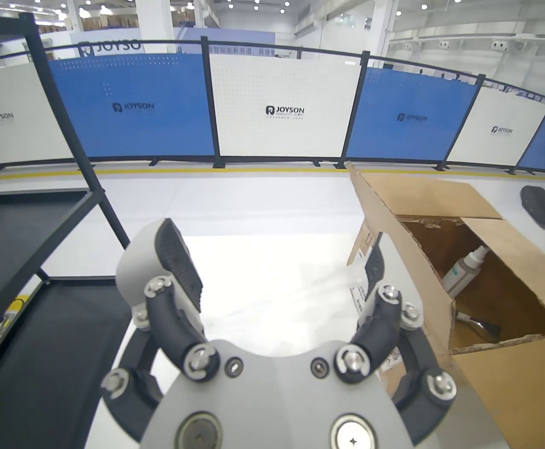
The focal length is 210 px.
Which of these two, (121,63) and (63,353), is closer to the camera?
(63,353)

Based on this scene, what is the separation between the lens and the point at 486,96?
7.033 feet

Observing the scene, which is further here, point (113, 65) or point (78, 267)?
point (113, 65)

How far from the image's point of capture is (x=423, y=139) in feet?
8.08

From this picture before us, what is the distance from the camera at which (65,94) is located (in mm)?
1716

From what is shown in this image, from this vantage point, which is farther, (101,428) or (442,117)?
(442,117)

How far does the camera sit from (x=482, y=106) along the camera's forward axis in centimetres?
221.4

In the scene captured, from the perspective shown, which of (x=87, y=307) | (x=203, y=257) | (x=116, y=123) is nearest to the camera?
(x=203, y=257)

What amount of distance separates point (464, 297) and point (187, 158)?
99.01 inches

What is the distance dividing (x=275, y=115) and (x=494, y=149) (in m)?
3.10

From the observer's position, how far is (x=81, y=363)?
0.49 metres

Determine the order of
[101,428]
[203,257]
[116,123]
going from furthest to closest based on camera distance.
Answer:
[116,123]
[203,257]
[101,428]

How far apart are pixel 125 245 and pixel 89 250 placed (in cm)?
105.2

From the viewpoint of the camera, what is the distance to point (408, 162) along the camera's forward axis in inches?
105.15

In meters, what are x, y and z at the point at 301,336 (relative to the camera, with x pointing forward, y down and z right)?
(0.351, 0.197, 0.042)

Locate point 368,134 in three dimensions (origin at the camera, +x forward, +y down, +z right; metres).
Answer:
(2.374, -1.062, 1.077)

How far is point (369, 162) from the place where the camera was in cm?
262.8

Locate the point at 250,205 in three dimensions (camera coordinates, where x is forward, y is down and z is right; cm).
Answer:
(182.0, -17.1, -23.5)

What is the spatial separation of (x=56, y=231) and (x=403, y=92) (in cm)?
287.2

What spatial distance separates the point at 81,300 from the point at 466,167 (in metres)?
4.21

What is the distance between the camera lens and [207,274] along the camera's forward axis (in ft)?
1.45

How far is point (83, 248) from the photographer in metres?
1.27

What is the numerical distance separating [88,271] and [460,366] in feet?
5.31
